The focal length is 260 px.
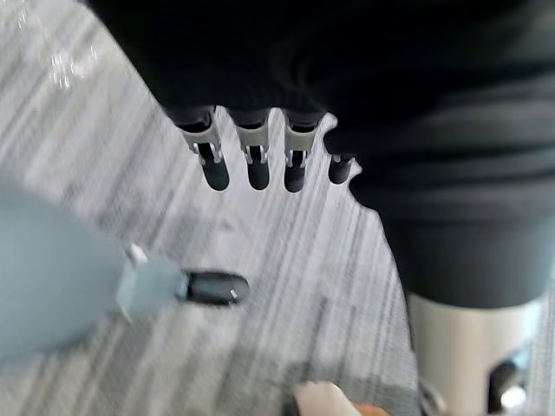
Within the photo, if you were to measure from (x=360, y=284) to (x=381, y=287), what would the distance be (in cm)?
4.7

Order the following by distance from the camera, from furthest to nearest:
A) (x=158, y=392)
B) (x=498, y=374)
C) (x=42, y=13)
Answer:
(x=42, y=13), (x=158, y=392), (x=498, y=374)

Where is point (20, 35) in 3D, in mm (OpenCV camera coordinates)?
(-642, -440, 620)

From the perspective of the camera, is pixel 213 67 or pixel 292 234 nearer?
pixel 213 67

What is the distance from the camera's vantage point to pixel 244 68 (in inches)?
2.85

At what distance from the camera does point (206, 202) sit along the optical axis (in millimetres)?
565

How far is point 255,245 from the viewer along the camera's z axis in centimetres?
56.1

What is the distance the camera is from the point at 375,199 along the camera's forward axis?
0.070 metres

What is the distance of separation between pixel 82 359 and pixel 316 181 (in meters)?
0.569

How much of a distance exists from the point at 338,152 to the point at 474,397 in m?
0.075

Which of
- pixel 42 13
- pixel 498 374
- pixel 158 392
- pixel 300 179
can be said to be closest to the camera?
pixel 498 374

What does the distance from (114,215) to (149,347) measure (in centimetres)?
26.8

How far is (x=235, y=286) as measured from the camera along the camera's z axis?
466 millimetres

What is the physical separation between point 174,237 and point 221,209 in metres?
0.110

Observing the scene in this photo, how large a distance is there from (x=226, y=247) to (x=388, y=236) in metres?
0.504

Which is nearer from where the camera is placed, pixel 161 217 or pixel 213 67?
pixel 213 67

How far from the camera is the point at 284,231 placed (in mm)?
575

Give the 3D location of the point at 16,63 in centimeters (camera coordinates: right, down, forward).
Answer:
(-62.4, -35.5, 59.8)

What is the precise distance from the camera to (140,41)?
0.231 ft

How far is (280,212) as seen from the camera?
58.3 cm

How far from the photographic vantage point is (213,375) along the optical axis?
0.497 meters

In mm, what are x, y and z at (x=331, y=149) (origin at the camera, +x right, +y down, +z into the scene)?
(13, -19, 75)

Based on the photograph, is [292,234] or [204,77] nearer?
[204,77]
